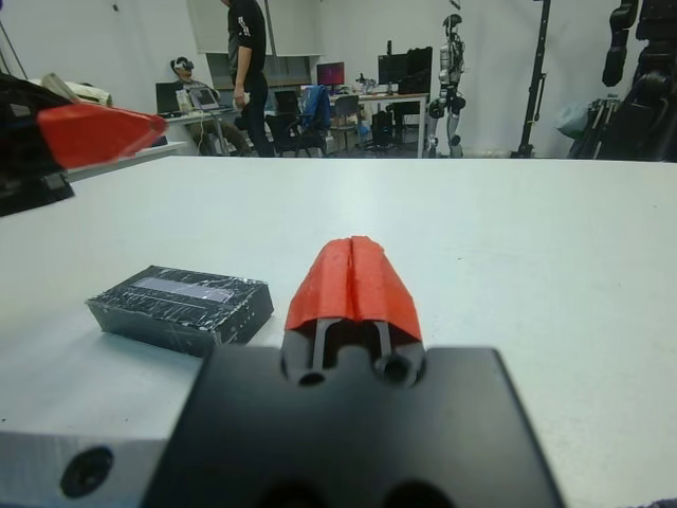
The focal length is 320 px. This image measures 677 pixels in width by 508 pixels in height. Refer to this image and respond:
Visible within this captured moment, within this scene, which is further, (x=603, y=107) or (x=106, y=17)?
(x=106, y=17)

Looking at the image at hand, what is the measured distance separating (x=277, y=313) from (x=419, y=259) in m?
0.134

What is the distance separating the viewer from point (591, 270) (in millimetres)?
251

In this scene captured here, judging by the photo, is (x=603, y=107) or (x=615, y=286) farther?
(x=603, y=107)

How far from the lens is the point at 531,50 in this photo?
205.1 cm

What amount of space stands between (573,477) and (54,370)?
0.283 metres

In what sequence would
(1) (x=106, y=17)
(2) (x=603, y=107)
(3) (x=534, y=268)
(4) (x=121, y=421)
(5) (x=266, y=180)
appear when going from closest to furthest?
(4) (x=121, y=421)
(3) (x=534, y=268)
(5) (x=266, y=180)
(2) (x=603, y=107)
(1) (x=106, y=17)

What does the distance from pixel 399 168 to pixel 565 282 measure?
400 millimetres

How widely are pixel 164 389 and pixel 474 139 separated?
271.1 centimetres

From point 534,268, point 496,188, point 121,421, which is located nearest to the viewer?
point 121,421

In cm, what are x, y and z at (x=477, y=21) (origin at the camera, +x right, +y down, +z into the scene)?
(87.2, -170.9, 211.0)

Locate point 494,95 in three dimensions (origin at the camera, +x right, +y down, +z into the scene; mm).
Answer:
(1042, -1276, 2247)

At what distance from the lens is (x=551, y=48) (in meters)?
1.906

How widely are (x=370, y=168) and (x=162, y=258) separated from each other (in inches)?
15.72

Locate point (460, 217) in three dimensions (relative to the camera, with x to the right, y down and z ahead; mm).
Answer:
(129, -65, 363)

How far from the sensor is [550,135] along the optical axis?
210.3 centimetres

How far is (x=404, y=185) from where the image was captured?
1.585 ft

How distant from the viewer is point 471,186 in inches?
18.16

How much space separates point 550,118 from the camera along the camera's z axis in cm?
207.0

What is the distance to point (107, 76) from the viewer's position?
7.089ft

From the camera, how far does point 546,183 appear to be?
446mm

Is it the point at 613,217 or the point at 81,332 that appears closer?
the point at 81,332

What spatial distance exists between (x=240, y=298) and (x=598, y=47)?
8.512 ft
